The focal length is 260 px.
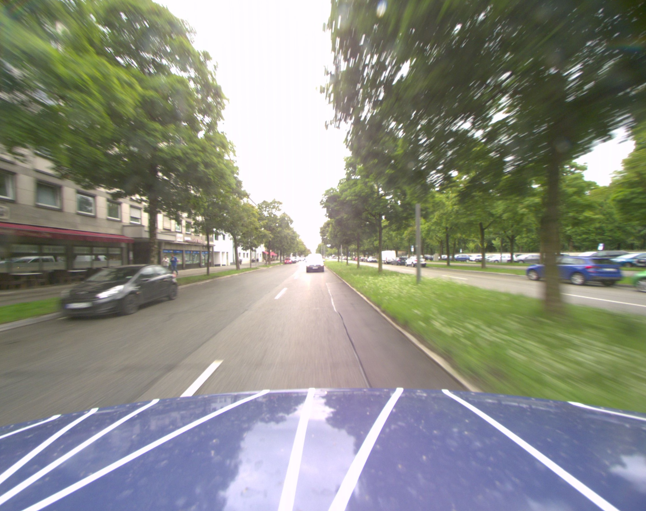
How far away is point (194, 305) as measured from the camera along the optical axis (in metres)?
9.24

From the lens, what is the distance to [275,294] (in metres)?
11.5

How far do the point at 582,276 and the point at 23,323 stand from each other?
22.3m

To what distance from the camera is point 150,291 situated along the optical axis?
8382 millimetres

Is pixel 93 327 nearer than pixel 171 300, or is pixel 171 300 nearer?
pixel 93 327

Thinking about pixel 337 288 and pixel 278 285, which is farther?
pixel 278 285

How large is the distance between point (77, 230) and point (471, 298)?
2096cm

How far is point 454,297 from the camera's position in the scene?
28.1 ft

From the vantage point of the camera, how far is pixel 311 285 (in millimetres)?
14712

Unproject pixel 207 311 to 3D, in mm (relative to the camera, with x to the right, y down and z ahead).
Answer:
(-3759, 1818, 8252)

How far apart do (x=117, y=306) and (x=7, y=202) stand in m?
10.9

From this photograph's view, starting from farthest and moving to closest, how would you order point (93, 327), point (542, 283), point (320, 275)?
point (320, 275) > point (93, 327) > point (542, 283)

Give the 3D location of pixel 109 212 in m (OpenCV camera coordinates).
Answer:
(-15.96, -3.17, 18.79)

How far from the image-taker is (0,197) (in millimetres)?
11825

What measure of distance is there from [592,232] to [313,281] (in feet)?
175

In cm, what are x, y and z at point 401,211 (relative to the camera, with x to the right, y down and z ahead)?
(421, -237, 1429)

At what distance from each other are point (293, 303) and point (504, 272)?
22439 mm

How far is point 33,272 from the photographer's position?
41.7ft

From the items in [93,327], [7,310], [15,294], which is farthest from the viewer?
[15,294]

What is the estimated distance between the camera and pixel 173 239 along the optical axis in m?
23.6

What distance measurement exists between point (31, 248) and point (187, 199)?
7.81 meters

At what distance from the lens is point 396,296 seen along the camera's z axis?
8.52m

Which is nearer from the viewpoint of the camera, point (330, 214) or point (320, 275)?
point (330, 214)
